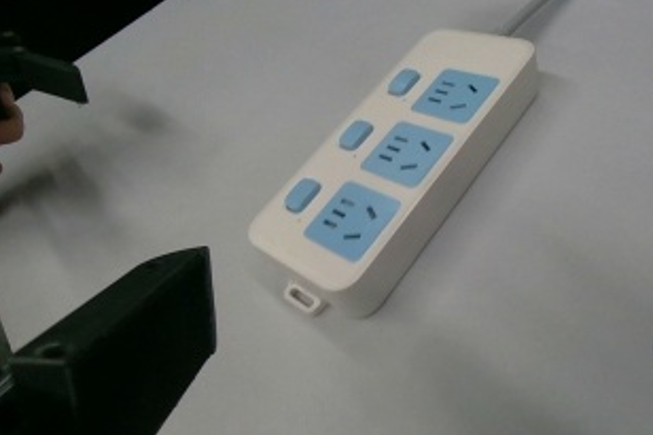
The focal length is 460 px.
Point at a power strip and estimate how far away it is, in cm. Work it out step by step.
Location: (395, 164)
Edge pixels: (284, 297), (519, 41)
Size in pixels = sqrt((519 - 284)^2 + (297 - 41)^2) = 348 px
Real size: about 17.7 cm
Depth = focal length * real size / size in pixels = 460 * 17.7 / 348 = 23.4 cm
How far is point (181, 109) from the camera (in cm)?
37.2
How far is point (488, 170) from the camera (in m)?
0.23
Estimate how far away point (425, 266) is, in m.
0.21
